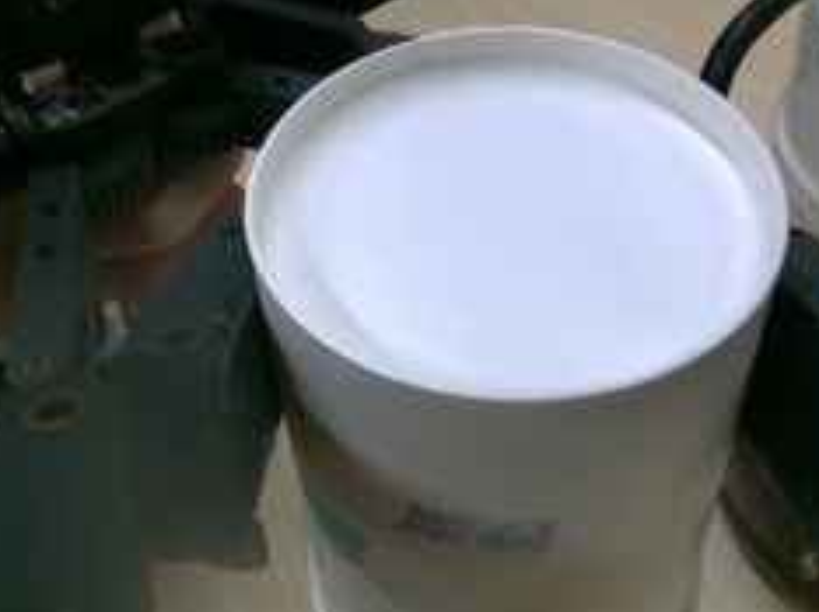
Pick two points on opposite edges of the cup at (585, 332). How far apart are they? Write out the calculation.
Physical span ≈ 4.5 cm
Edges: (271, 332), (757, 332)
Span in pixels = 757 − 271 = 486 px
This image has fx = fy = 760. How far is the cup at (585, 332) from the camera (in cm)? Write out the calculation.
Depth = focal length × physical span ÷ span in pixels = 760 × 4.5 ÷ 486 = 7.0 cm
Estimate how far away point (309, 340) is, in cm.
6.8
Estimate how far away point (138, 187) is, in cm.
16.5
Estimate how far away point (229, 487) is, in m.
0.071
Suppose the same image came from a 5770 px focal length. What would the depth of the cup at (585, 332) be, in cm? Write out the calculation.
Depth = focal length × physical span ÷ span in pixels = 5770 × 4.5 ÷ 486 = 53.4 cm
